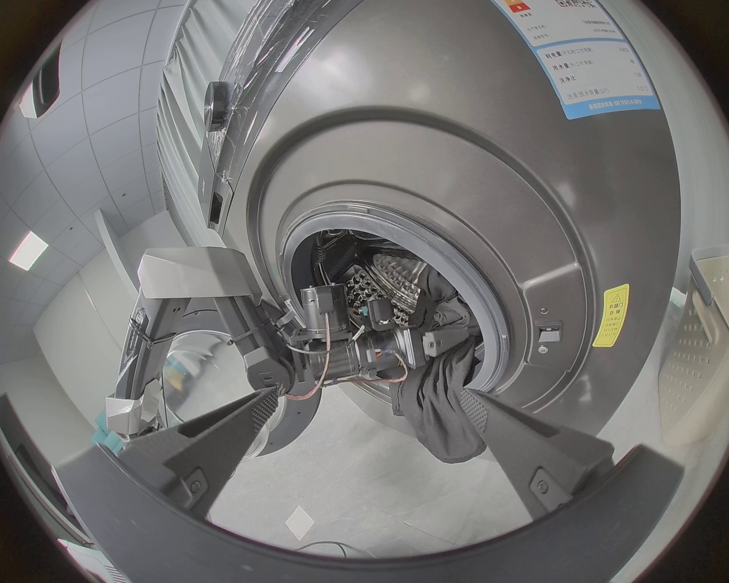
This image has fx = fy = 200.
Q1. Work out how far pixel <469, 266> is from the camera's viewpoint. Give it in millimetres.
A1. 128 millimetres

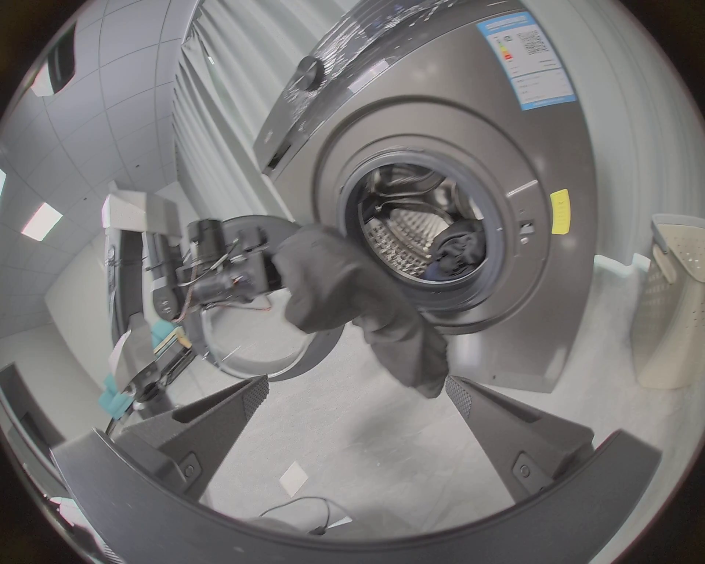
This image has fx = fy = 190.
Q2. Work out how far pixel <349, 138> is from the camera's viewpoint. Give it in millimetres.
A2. 266 millimetres

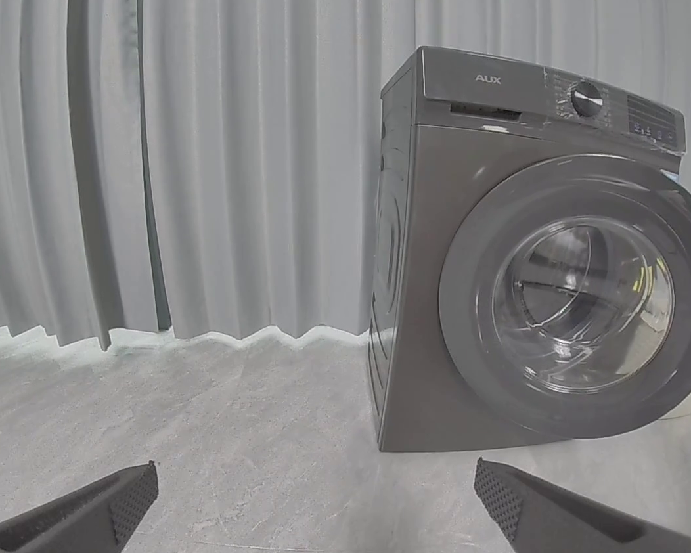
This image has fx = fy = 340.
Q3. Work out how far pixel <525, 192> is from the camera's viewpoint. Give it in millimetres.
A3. 523 millimetres

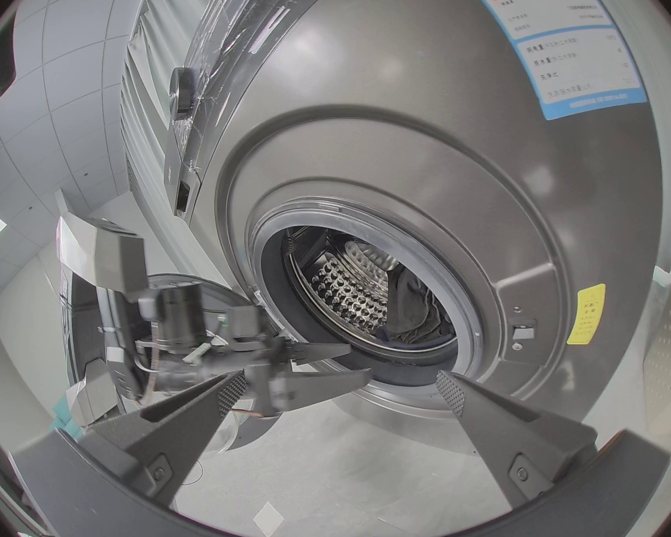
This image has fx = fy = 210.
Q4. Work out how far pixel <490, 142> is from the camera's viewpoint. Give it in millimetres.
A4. 74 millimetres

